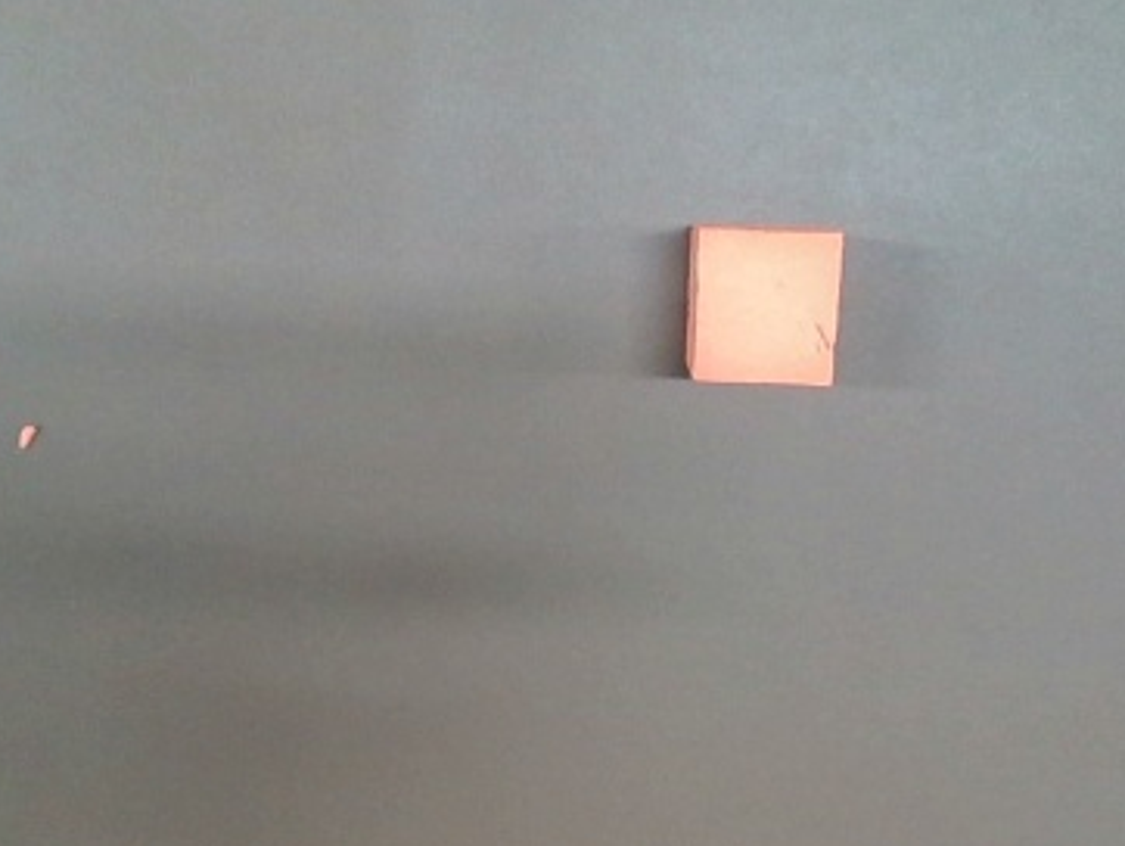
If this photo were flipped left to right, which half would the orange block at column 762, row 309 appear in, right or left?
left
If you kept only the pixel columns with index above width / 2, would the orange block at column 762, row 309 still be visible?
yes
